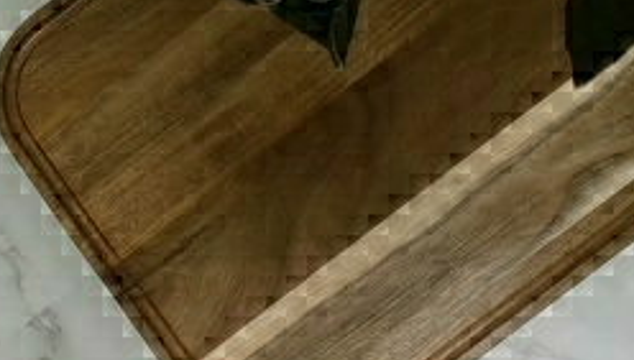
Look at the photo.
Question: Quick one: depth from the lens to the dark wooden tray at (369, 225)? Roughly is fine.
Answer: 44 centimeters

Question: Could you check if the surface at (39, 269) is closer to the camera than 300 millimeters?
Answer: No

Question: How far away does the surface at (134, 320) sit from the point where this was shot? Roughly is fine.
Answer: 44 centimeters

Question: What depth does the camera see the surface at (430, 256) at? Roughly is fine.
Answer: 44 centimeters

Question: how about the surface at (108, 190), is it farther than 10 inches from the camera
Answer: Yes

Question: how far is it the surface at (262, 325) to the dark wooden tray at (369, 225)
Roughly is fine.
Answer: 8 centimeters

